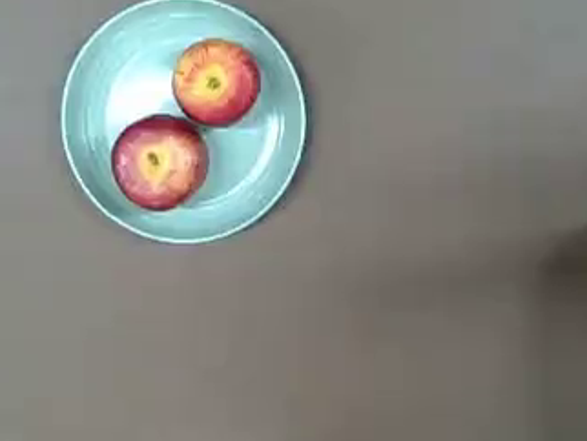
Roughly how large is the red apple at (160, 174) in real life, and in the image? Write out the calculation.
Actual size ≈ 7.3 cm
Edge pixels: (160, 115), (160, 210)
Size in pixels = 210 - 115 = 95 px
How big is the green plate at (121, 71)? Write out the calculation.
Actual size ≈ 19.9 cm
Edge pixels: (129, 10), (239, 230)
Size in pixels = sqrt((239 - 129)^2 + (230 - 10)^2) = 246 px
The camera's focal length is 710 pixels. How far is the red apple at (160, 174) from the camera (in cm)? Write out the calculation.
Depth = focal length * actual size / size in pixels = 710 * 7.3 / 95 = 54.6 cm
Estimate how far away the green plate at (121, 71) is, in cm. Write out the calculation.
Depth = focal length * actual size / size in pixels = 710 * 19.9 / 246 = 57.4 cm
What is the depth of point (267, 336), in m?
0.63
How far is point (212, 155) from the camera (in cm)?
59.9
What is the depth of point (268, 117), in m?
0.59
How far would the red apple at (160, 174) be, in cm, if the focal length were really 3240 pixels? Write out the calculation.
Depth = focal length * actual size / size in pixels = 3240 * 7.3 / 95 = 249.0 cm
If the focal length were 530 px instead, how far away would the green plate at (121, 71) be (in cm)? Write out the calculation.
Depth = focal length * actual size / size in pixels = 530 * 19.9 / 246 = 42.9 cm
